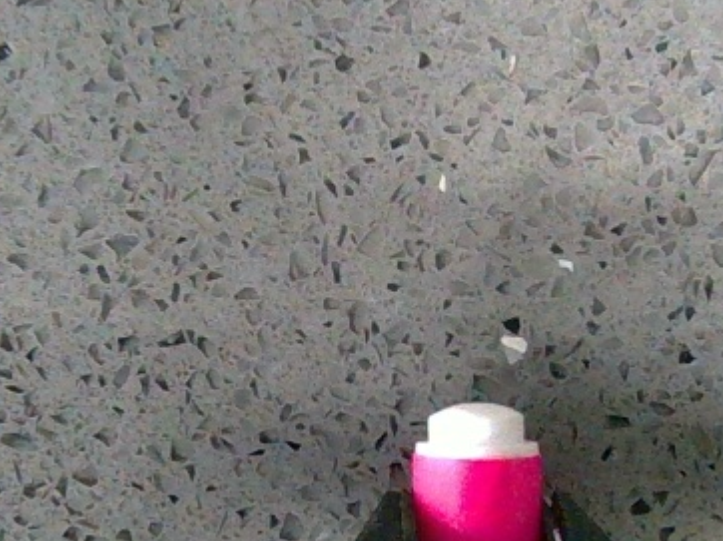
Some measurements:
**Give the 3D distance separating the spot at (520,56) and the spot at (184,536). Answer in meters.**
I get 0.077 m.

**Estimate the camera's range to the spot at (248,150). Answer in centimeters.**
Depth: 10.8 cm.

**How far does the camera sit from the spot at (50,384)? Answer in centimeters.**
Looks like 10.6 cm.

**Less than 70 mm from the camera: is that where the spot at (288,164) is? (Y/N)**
N.

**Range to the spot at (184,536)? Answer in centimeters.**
I'd say 10.2 cm.

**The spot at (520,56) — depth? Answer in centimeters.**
I'd estimate 10.6 cm.

